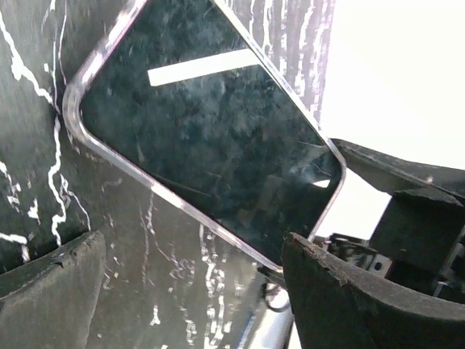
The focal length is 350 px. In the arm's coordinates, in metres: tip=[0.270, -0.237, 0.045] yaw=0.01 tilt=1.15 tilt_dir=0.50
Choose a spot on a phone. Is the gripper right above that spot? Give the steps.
Phone: at (182, 106)
Where the gripper would land: (121, 219)
Error right in the image ≈ 0.006 m
Error up in the image ≈ 0.054 m
Image right, in the arm's axes = (cos(yaw), sin(yaw)) = (cos(0.01), sin(0.01)) = (1.000, 0.010)
Image up, in the arm's axes = (-sin(yaw), cos(yaw)) = (-0.010, 1.000)
Move = error right · image right + error up · image up = 0.006 · (1.000, 0.010) + 0.054 · (-0.010, 1.000) = (0.005, 0.054) m
Goal = tip + move = (0.270, -0.237) + (0.005, 0.054) = (0.275, -0.183) m
Length of the move = √(0.005² + 0.054²) = 0.054 m
Lined up (within 0.02 m)? 0.054 ≥ 0.02, so no
